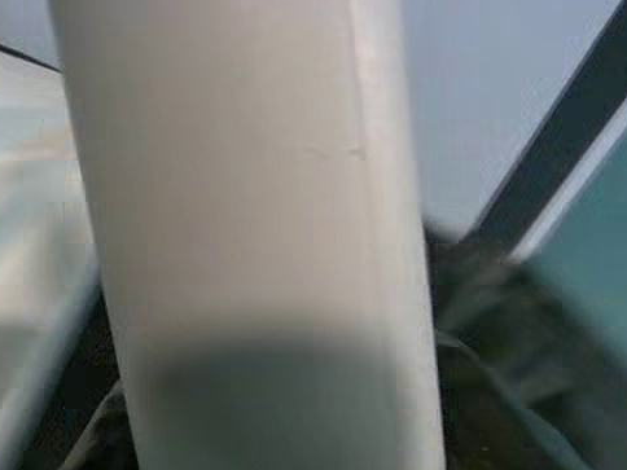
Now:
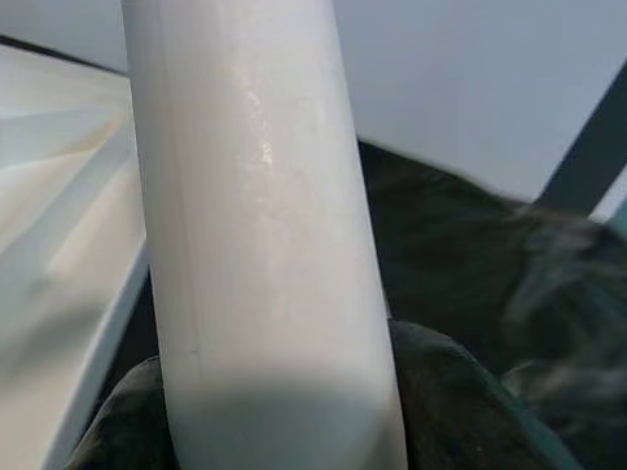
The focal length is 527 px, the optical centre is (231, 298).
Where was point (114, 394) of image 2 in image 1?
on the gripper
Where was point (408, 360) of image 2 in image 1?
on the gripper
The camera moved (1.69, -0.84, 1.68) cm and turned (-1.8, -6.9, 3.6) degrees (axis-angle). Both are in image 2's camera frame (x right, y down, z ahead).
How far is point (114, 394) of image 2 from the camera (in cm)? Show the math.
In image 1: it moves with the camera, so can't triangulate
Depth ≈ 7.3 cm
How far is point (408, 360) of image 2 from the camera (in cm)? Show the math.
In image 1: it moves with the camera, so can't triangulate
Depth ≈ 7.1 cm
